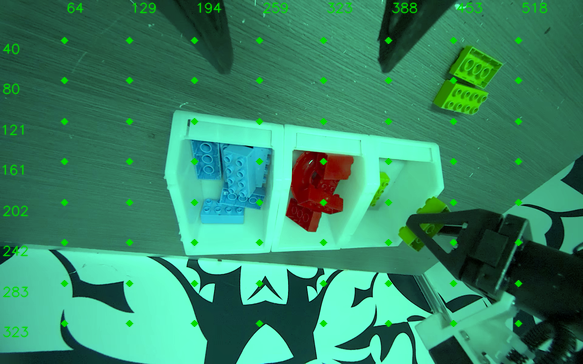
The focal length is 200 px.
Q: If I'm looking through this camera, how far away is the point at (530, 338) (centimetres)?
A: 17.0
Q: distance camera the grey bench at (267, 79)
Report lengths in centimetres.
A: 24.3
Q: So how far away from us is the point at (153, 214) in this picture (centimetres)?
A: 34.3
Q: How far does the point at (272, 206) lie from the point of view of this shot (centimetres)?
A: 26.0
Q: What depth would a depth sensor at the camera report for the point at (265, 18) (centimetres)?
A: 20.8
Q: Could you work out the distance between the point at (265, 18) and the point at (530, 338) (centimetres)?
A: 36.3
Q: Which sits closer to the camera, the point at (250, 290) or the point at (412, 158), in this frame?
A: point at (412, 158)
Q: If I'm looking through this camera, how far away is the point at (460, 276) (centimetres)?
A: 19.8
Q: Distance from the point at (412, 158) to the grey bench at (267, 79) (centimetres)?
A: 22.7
